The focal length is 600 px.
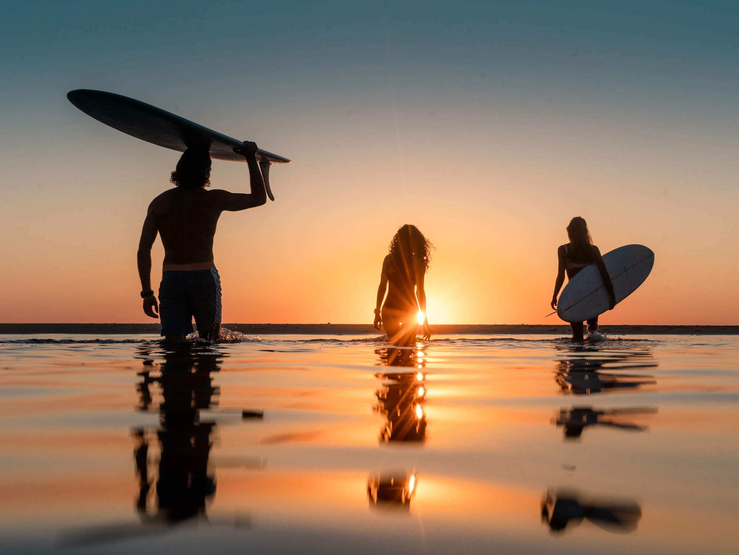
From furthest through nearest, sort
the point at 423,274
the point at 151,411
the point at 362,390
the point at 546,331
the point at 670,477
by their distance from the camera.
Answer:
the point at 546,331
the point at 423,274
the point at 362,390
the point at 151,411
the point at 670,477

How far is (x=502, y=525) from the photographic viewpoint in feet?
3.50

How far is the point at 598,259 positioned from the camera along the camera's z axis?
9140 mm

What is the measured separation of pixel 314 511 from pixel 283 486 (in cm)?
19

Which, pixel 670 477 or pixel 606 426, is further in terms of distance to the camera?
pixel 606 426

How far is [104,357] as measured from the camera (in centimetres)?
529

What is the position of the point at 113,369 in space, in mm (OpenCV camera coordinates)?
(-1712, 617, 4038)

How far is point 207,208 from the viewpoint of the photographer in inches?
191

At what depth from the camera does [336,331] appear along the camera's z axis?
35982mm

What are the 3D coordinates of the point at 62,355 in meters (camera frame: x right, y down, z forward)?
(-2.84, 0.73, 5.60)

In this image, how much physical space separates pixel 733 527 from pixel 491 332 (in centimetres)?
3549

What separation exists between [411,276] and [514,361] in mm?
3422

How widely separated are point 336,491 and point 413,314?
746 cm

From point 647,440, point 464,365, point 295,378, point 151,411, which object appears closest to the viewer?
point 647,440

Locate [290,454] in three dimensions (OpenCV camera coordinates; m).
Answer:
(-0.21, 0.48, 1.62)

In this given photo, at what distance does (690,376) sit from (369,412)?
2713 mm

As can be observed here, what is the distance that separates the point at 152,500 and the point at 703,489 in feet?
3.85

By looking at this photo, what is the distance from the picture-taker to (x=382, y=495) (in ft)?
4.10

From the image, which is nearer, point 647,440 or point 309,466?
point 309,466

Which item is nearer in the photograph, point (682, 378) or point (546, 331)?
point (682, 378)

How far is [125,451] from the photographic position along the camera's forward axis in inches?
63.9

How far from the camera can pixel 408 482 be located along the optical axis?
52.9 inches

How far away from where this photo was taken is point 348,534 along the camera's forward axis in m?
1.01
